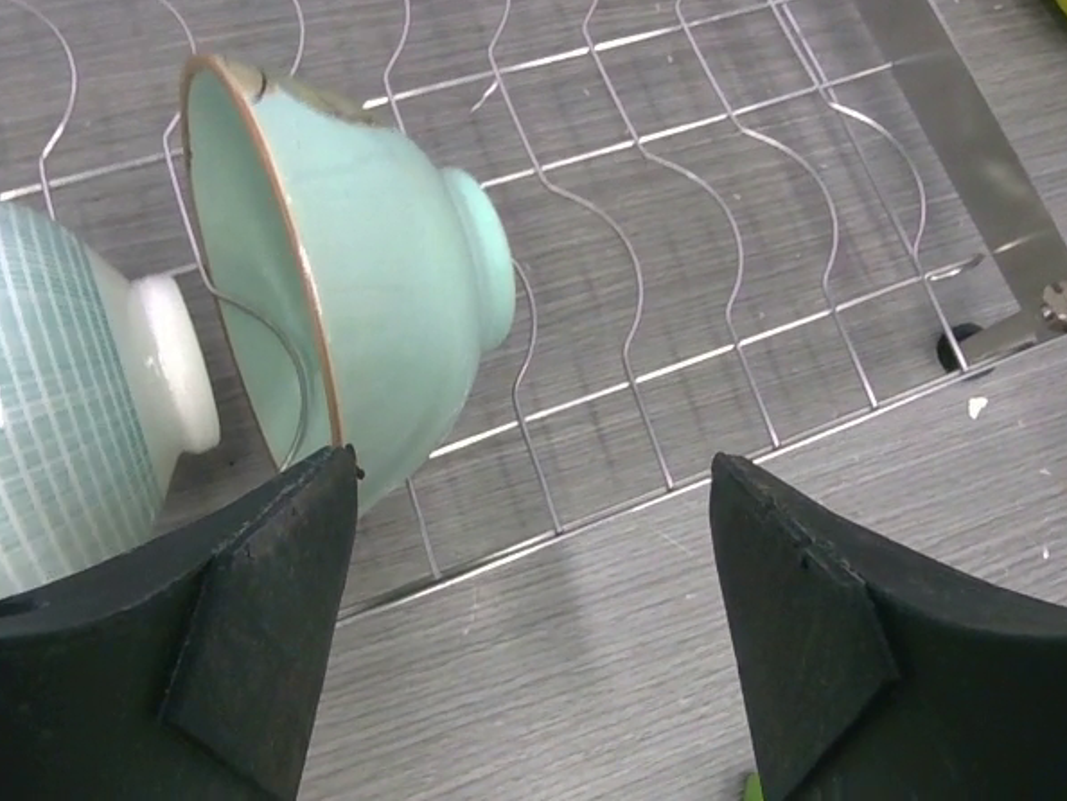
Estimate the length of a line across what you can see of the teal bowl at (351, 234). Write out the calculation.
Physical span ≈ 8.7 cm
Edges: (298, 81), (424, 461)
Span in the image = √((424 - 298)² + (461 - 81)²) = 400 px
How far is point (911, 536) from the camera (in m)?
0.299
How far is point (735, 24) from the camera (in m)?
0.349
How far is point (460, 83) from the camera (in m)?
0.323
